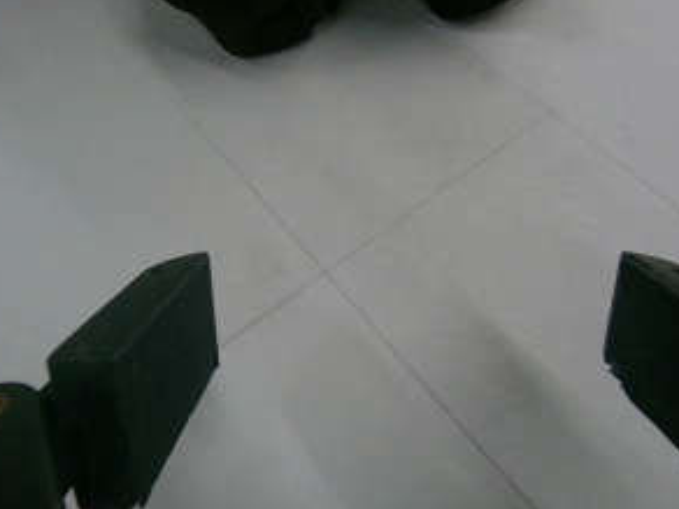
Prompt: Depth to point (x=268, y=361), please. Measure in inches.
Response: ~5.1 in

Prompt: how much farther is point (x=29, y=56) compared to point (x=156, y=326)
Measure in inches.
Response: ~4.3 in

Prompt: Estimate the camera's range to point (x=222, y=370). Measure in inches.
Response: ~5.1 in

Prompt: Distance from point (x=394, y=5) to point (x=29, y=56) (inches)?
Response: ~5.2 in

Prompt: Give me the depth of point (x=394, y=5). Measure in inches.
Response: ~7.6 in

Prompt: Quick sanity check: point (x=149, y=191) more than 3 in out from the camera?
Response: yes

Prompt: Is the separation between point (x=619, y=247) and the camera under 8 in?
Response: yes

